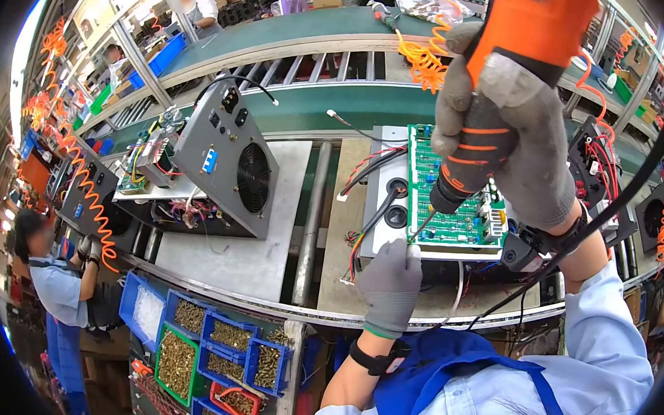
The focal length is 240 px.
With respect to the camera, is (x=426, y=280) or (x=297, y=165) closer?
(x=426, y=280)

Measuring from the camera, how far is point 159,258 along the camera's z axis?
0.76m

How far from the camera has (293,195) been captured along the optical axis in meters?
0.79

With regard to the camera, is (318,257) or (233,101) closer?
(233,101)

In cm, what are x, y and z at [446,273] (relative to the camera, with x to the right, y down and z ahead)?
(31.7, 18.5, 58.7)

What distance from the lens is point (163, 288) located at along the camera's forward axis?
0.66m

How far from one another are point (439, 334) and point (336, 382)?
0.26 meters

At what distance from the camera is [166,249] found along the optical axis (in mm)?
765

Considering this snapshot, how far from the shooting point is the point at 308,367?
2.187 ft

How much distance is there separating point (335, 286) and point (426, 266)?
0.832 ft

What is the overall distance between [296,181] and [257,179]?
0.580 ft

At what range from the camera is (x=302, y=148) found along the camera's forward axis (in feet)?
2.84

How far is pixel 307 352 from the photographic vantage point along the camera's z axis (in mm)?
683

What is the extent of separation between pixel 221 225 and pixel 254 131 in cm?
35.3

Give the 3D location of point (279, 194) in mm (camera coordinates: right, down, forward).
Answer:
(-177, -45, 787)

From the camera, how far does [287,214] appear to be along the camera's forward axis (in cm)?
75.3

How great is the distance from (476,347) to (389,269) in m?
0.30

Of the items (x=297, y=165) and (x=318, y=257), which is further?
(x=297, y=165)

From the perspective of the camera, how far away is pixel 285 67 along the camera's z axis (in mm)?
1680

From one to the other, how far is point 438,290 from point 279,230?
501mm

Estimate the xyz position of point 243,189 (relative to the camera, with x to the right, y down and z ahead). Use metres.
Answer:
(-0.226, -0.044, 0.575)
